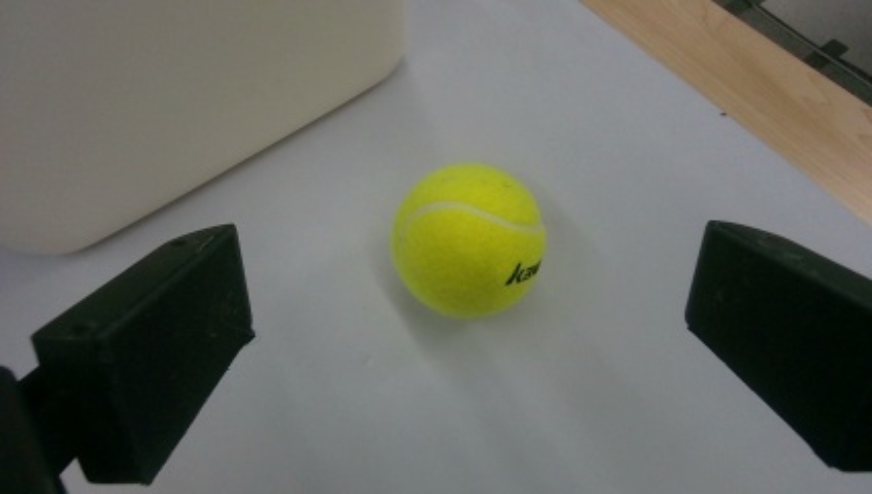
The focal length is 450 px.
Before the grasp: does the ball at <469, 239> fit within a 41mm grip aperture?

No

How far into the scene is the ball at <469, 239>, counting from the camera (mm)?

169mm

